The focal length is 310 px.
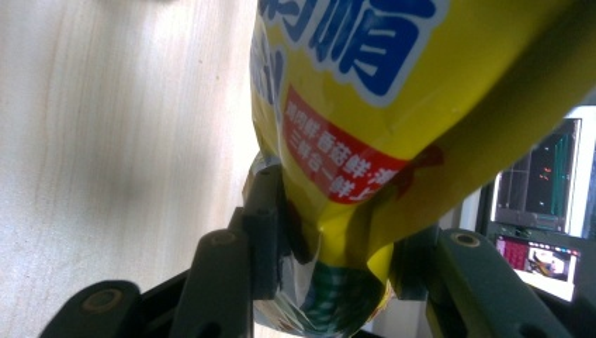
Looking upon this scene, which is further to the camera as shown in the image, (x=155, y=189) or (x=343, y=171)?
(x=155, y=189)

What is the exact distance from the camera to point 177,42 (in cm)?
18.1

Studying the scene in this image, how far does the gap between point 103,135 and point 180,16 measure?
3.29 inches

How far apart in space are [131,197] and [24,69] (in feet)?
0.250

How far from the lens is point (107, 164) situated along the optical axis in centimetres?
15.8

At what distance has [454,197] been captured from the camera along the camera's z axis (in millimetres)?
54

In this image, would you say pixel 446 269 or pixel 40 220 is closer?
pixel 446 269

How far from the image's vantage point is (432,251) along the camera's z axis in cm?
7.6

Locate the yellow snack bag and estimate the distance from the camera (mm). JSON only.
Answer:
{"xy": [394, 106], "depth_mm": 49}

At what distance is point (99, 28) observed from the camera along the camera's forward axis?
146 millimetres

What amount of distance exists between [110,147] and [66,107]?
27 millimetres

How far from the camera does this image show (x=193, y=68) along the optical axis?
0.192 meters

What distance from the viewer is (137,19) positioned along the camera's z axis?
0.160 m

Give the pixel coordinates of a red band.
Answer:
[338, 165]

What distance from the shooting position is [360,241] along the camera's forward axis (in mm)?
71

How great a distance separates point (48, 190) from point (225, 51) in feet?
0.440

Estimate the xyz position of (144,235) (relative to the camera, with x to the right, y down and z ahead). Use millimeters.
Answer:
(-91, 39, 182)

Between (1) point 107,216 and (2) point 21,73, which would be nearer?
(2) point 21,73

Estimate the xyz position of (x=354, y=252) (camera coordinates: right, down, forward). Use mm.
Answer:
(14, 20, 72)
